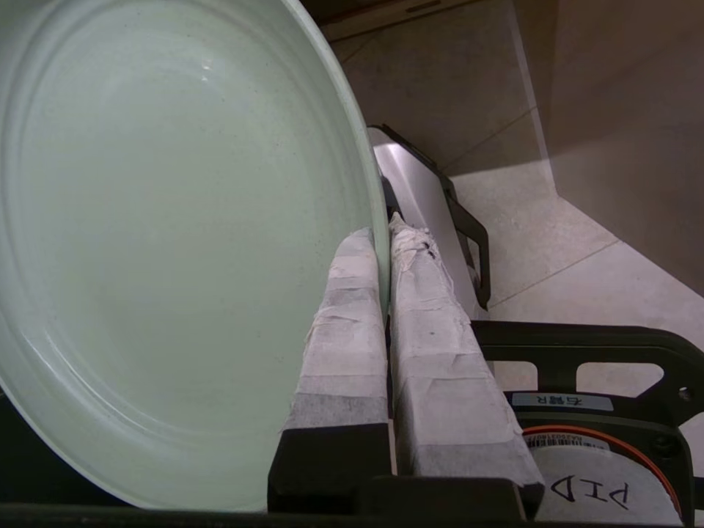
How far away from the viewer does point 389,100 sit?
1101 mm
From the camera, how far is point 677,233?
316 mm
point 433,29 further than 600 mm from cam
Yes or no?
yes
